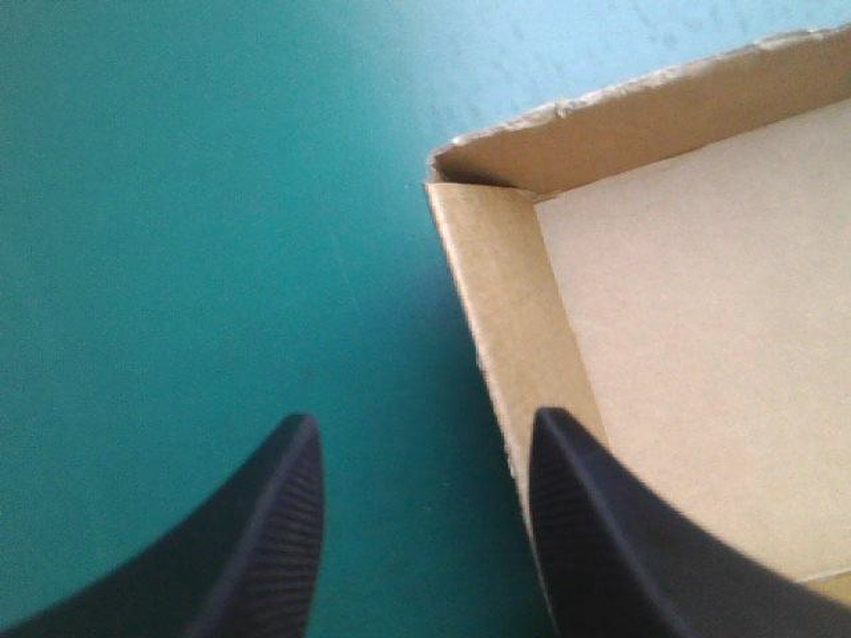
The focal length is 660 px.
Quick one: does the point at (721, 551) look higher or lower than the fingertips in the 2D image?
Lower.
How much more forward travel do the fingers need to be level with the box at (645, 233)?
152 millimetres.
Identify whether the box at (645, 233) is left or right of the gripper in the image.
Right.
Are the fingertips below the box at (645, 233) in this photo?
Yes.
